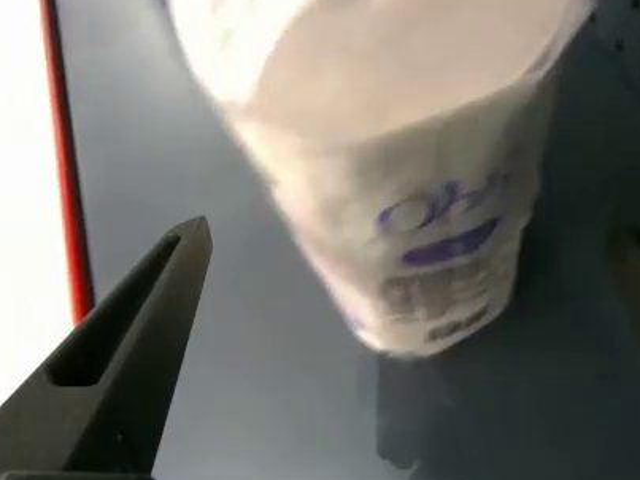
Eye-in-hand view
Which of the point at (583,134) and the point at (485,323) is the camera farther from?
point at (583,134)
How do the point at (134,170) and the point at (589,280) compare, which is closer to the camera?
point at (589,280)
How far does the camera sit from the point at (304,296) (meters)? Number only.
0.246
Which of the point at (634,425) and the point at (80,253) is at the front, depth-wise?
point at (634,425)
